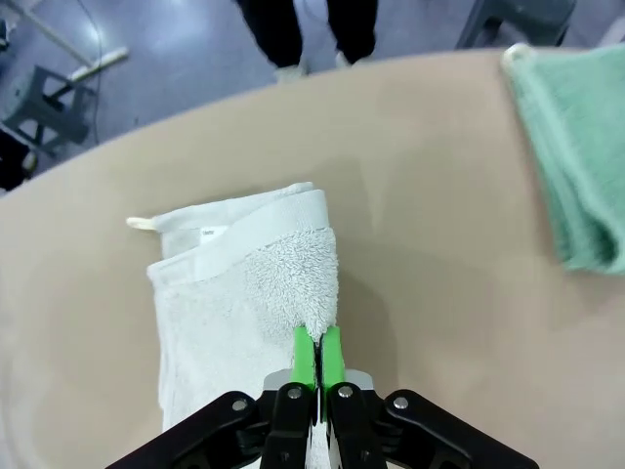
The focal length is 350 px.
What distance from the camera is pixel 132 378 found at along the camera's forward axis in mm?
276

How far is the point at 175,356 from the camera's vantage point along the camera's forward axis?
0.804 ft

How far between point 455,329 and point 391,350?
48 millimetres

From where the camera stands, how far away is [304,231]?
149 mm

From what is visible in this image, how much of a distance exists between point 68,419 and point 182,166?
311mm

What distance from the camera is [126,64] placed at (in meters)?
1.497

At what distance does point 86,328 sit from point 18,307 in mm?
149

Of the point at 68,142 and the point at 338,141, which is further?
the point at 68,142

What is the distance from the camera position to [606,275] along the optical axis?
0.205 meters

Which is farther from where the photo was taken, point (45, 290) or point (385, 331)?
point (45, 290)

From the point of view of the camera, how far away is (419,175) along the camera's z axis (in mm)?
246

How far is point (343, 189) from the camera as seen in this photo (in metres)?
0.257

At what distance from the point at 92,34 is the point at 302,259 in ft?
7.720

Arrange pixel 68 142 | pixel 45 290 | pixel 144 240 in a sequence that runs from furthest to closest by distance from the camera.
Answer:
pixel 68 142 → pixel 45 290 → pixel 144 240

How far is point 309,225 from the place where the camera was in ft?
0.490

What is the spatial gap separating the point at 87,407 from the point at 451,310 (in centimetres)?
36.1

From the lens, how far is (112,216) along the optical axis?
301 mm

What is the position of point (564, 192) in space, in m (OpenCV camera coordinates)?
(0.176, -0.034, 0.203)

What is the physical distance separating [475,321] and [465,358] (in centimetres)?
2.7

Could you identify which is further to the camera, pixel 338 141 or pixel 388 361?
pixel 338 141

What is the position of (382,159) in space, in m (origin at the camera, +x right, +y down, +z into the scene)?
(0.050, -0.060, 0.253)

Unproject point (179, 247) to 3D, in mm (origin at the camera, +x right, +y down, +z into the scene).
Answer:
(-110, 6, 272)

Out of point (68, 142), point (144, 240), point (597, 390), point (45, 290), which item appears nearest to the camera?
point (597, 390)
